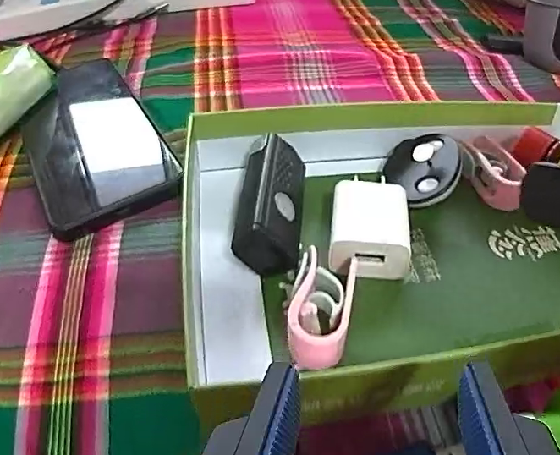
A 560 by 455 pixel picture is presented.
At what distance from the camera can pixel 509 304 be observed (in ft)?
0.66

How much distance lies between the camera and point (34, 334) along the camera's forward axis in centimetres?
19.5

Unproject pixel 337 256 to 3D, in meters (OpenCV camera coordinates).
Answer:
(0.022, 0.011, 0.204)

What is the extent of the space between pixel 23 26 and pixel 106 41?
0.317 feet

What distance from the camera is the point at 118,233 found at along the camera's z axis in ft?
0.77

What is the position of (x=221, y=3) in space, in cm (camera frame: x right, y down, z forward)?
(-5.8, -19.9, 43.6)

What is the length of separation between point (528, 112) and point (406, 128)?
0.07 meters

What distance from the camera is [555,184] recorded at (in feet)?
0.43

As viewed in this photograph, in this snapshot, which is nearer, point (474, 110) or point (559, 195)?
point (559, 195)

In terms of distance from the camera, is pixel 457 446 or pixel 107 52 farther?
pixel 107 52

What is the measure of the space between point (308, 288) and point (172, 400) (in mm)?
63

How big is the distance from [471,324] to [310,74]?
21.0cm

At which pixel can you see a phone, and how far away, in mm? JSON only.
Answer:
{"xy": [96, 157], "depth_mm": 261}

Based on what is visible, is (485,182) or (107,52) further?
(107,52)

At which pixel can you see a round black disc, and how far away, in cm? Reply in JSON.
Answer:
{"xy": [423, 171], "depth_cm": 23.6}

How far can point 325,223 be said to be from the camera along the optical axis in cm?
23.4

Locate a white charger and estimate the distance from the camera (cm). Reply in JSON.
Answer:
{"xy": [369, 228], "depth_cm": 20.4}

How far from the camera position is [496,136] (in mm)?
264

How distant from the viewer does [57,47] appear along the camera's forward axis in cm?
39.2

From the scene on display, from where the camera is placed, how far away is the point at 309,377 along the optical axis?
0.14 metres

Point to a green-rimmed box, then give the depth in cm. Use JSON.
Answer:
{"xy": [377, 403], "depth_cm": 16.0}
